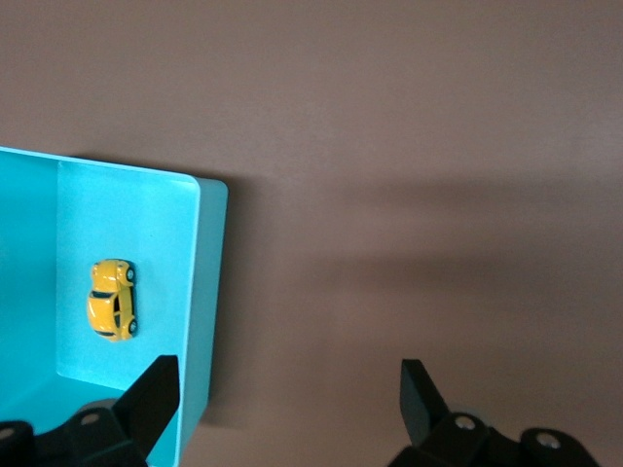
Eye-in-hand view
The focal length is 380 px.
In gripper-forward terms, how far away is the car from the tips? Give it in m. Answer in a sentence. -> The axial distance from the jaws to the car is 0.287 m.
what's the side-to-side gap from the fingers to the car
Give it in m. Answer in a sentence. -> I need to move sideways to line up with the car, and the move is 0.233 m left.
